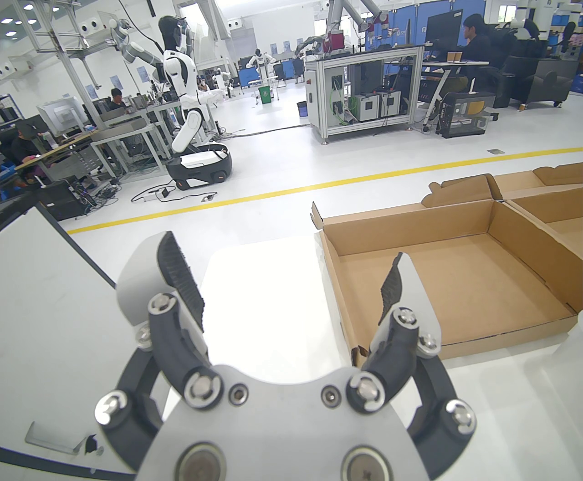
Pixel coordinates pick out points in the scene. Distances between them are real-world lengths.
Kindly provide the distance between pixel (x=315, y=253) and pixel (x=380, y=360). 0.37 m
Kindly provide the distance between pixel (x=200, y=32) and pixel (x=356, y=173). 5.55 m
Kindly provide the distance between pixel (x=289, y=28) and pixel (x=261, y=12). 0.73 m
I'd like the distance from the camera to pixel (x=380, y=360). 0.07 m
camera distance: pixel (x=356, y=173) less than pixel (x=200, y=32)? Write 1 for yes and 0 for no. 1
